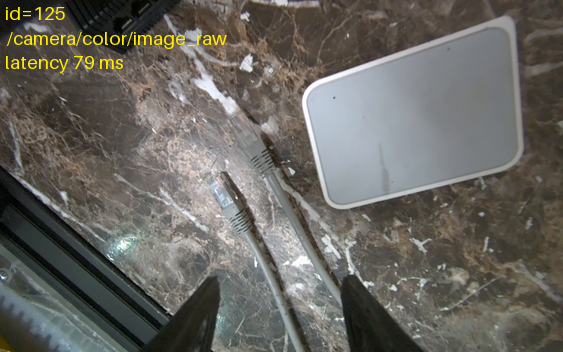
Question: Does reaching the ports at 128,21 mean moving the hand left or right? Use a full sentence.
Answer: The ports at 128,21 are positioned to the gripper's left.

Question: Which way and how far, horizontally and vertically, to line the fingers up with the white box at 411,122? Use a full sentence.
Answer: For a straight-on approach to the white box at 411,122, shift the end effector 71 mm to the right and 63 mm up.

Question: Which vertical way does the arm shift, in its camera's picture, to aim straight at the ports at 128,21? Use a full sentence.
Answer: In my own camera frame, to point at the ports at 128,21 I have to go up.

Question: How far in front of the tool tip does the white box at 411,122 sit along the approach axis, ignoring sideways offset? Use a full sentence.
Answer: The approach depth from the fingertips to the white box at 411,122 is about 44 mm.

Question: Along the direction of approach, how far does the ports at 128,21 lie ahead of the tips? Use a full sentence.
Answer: Depth-wise, along the approach, the ports at 128,21 lie in front of the fingers by 85 mm.

